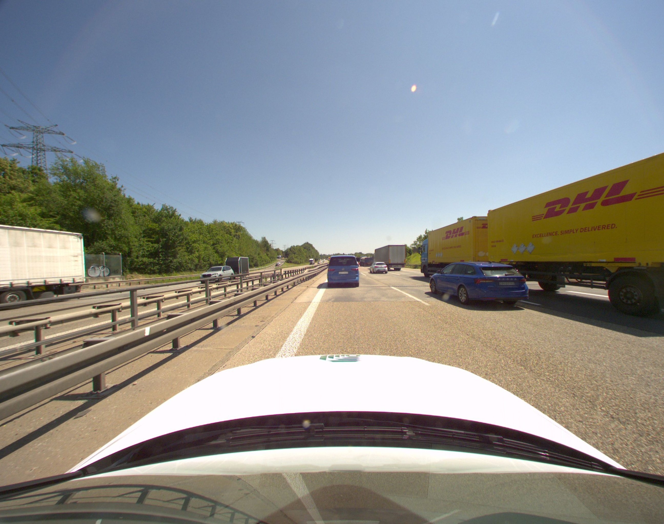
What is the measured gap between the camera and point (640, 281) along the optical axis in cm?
638

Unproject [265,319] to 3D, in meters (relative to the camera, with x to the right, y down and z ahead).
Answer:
(-1.81, 1.47, 6.27)

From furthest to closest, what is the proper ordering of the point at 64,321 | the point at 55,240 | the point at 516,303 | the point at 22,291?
1. the point at 55,240
2. the point at 22,291
3. the point at 516,303
4. the point at 64,321

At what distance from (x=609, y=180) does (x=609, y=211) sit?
2.89 feet

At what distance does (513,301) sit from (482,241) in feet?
22.8

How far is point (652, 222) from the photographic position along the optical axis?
6.07 metres

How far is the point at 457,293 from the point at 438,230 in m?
11.6

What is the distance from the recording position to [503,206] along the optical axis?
11660 mm

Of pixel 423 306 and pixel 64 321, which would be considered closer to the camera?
pixel 64 321

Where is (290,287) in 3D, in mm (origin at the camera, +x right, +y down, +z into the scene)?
(-2500, 1450, 13402)

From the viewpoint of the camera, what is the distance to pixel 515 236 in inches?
429

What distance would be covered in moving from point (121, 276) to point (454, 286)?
33814 mm

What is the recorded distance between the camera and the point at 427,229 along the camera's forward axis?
48.7 metres

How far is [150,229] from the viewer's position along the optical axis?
40.0m

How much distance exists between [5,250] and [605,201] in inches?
923

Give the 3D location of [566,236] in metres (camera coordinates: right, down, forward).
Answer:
(7.79, -0.81, 8.42)

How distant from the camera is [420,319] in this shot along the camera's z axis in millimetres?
6355

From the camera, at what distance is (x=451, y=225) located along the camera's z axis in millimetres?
17244

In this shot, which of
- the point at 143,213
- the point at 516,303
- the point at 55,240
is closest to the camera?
the point at 516,303

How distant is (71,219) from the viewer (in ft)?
86.7

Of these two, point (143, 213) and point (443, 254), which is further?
point (143, 213)

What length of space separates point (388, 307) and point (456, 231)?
1118cm

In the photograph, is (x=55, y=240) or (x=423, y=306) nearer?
(x=423, y=306)
